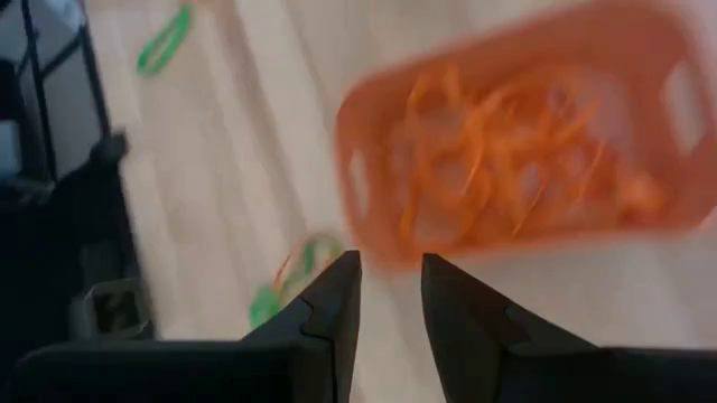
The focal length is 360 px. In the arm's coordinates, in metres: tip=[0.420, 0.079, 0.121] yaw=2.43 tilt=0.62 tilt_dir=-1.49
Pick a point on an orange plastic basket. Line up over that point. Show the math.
Orange plastic basket: pixel (621, 39)
Spot straight below the gripper: (464, 246)
Error right in the image ≈ 0.075 m
Error up in the image ≈ 0.097 m
Image right, in the arm's axes = (cos(yaw), sin(yaw)) = (cos(2.43), sin(2.43)) = (-0.757, 0.653)
Image up, in the arm's axes = (-sin(yaw), cos(yaw)) = (-0.653, -0.757)
Move = error right × image right + error up × image up = 0.075 × (-0.757, 0.653) + 0.097 × (-0.653, -0.757) = (-0.120, -0.024) m
Goal = tip + move = (0.420, 0.079) + (-0.120, -0.024) = (0.300, 0.055) m
Distance to move = √((-0.120)² + (-0.024)²) = 0.122 m
Lined up to begin with (within 0.02 m)? 0.122 ≥ 0.02, so no
